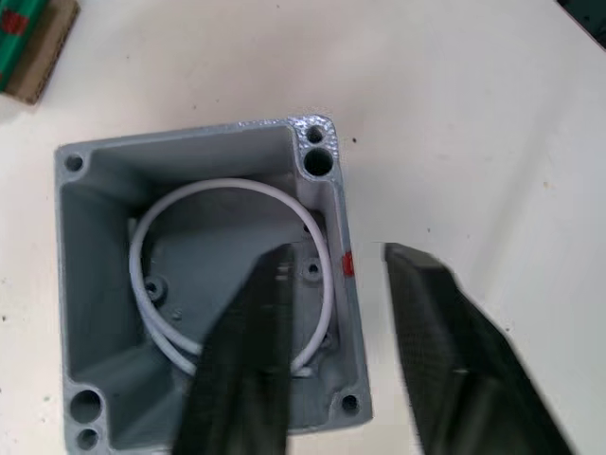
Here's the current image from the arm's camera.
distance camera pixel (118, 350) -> About 10.3 cm.
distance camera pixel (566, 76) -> About 13.8 cm.
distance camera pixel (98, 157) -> About 9.2 cm.
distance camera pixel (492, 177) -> About 13.3 cm.
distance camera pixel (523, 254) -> About 12.9 cm.
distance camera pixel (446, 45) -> About 13.9 cm.
